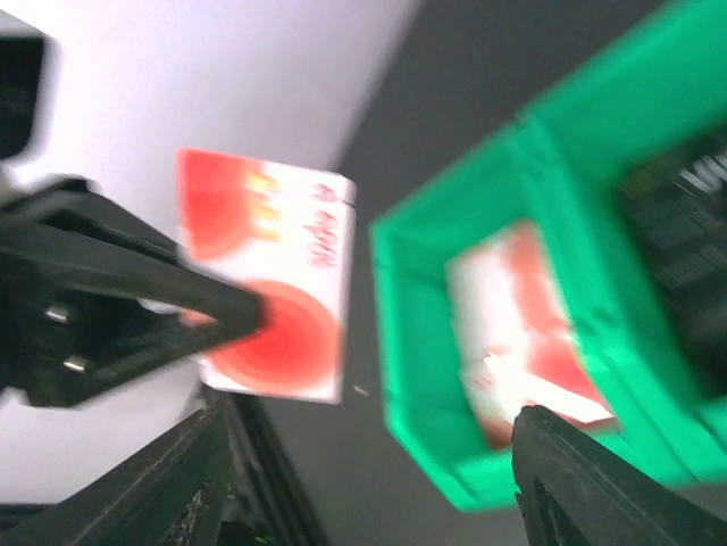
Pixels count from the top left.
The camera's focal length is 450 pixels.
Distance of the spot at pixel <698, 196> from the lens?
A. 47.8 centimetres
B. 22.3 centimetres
B
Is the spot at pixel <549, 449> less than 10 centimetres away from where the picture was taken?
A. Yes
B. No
A
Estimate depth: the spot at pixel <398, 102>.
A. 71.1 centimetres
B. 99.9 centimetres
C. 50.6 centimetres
C
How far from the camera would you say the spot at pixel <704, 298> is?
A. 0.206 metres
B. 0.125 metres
A
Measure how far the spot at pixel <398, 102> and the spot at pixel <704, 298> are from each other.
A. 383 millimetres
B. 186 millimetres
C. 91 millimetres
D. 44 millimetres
A
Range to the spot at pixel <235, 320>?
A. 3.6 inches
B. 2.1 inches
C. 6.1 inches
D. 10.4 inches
C
